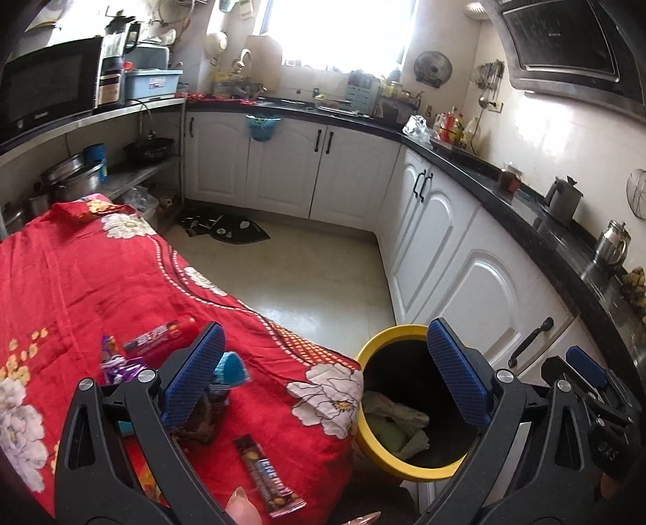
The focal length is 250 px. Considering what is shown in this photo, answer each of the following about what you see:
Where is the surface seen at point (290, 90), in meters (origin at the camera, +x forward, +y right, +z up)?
(1.525, -0.234, 1.226)

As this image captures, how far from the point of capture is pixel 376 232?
148.6 cm

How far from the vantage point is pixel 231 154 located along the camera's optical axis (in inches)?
50.68

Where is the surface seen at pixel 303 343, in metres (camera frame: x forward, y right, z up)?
(0.286, -0.023, -0.104)

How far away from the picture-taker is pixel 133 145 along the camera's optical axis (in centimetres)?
101.2

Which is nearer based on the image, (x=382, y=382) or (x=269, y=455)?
(x=269, y=455)

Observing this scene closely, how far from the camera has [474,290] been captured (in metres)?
0.524

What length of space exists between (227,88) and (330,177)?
104.3cm

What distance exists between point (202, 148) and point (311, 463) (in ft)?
5.082

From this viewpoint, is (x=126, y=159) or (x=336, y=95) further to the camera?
(x=336, y=95)

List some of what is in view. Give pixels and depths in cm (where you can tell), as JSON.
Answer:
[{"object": "shiny purple wrapper", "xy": [117, 364]}, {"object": "red wrapped packet", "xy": [162, 335], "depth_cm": 21.2}, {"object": "red floral cloth", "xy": [121, 279], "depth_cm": 26.8}, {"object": "brown chocolate-bar wrapper", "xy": [271, 477]}]

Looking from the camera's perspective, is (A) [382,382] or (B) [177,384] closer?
(B) [177,384]

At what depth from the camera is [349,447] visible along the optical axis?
0.210 meters

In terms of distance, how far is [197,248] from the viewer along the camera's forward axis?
124.2 cm

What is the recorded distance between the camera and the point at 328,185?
139.0cm

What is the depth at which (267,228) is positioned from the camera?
5.006 ft

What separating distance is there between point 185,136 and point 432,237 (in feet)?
4.682

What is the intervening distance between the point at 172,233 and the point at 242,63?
1138 millimetres
